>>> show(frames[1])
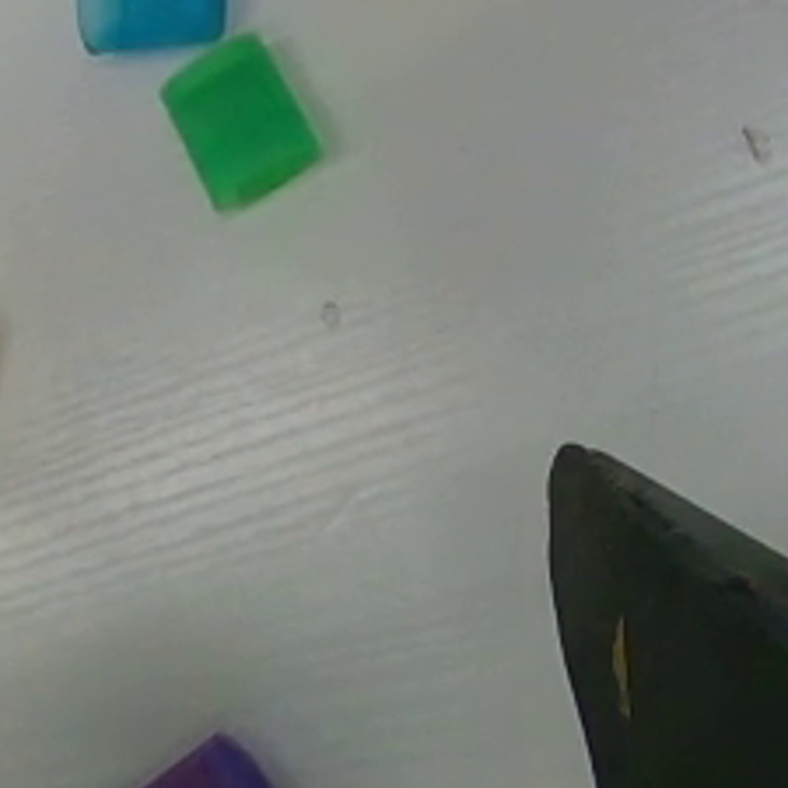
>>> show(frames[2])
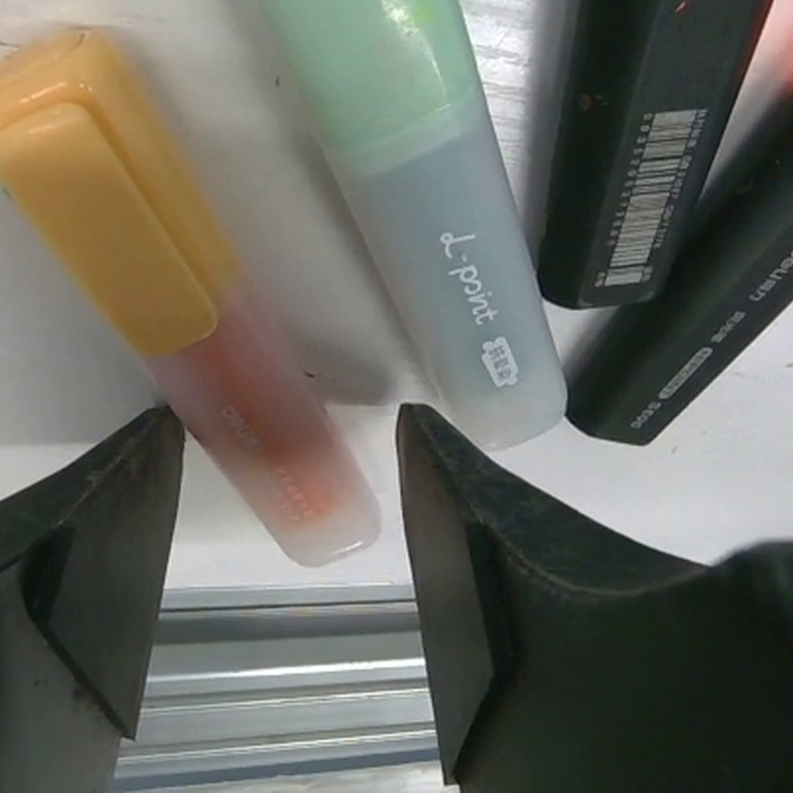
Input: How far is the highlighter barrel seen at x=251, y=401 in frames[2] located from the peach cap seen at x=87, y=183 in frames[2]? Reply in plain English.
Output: Around 48 mm, point to point.
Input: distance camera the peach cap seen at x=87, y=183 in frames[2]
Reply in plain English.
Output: The peach cap seen at x=87, y=183 in frames[2] sits about 96 mm away.
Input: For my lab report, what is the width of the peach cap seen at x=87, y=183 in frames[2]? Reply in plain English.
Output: Best guess: 21 mm.
